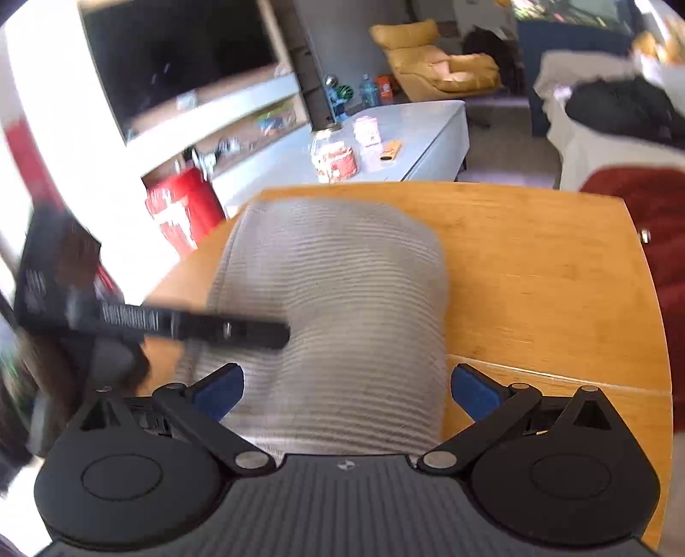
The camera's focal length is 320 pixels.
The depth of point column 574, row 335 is 18.7 centimetres.
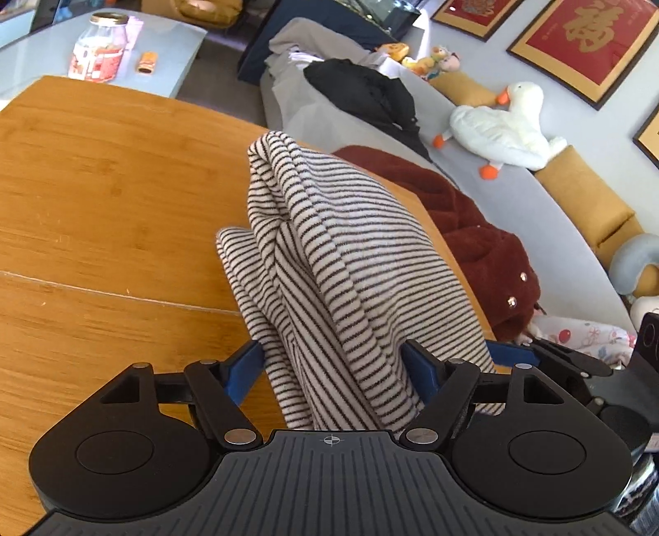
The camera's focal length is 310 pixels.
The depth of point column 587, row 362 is 17.5 centimetres.
